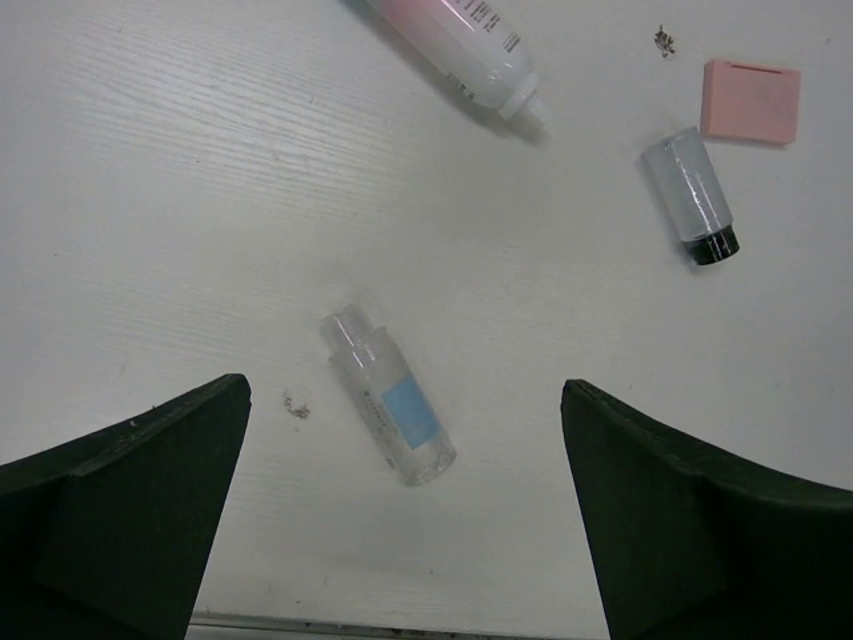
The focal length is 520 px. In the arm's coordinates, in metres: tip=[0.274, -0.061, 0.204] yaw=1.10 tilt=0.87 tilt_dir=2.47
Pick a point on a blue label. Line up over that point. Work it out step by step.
Blue label: pixel (407, 406)
Going straight down, the gripper lands at: (347, 347)
Error right in the image ≈ 0.033 m
Error up in the image ≈ -0.034 m
Image right, in the arm's axes = (cos(yaw), sin(yaw)) = (cos(1.10), sin(1.10)) = (0.454, 0.891)
Image up, in the arm's axes = (-sin(yaw), cos(yaw)) = (-0.891, 0.454)
Move = error right × image right + error up × image up = 0.033 × (0.454, 0.891) + (-0.034) × (-0.891, 0.454) = (0.045, 0.014) m
Goal = tip + move = (0.274, -0.061) + (0.045, 0.014) = (0.319, -0.047) m
Distance to move = √(0.045² + 0.014²) = 0.047 m
Lined up before the move (within 0.02 m)? 0.047 ≥ 0.02, so no
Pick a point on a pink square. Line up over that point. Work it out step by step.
Pink square: pixel (751, 100)
Going straight down, the gripper lands at: (347, 347)
Error right in the image ≈ 0.293 m
Error up in the image ≈ 0.177 m
Image right, in the arm's axes = (cos(yaw), sin(yaw)) = (cos(1.10), sin(1.10)) = (0.454, 0.891)
Image up, in the arm's axes = (-sin(yaw), cos(yaw)) = (-0.891, 0.454)
Move = error right × image right + error up × image up = 0.293 × (0.454, 0.891) + 0.177 × (-0.891, 0.454) = (-0.025, 0.341) m
Goal = tip + move = (0.274, -0.061) + (-0.025, 0.341) = (0.249, 0.280) m
Distance to move = √((-0.025)² + 0.341²) = 0.342 m
Lined up before the move (within 0.02 m)? 0.342 ≥ 0.02, so no
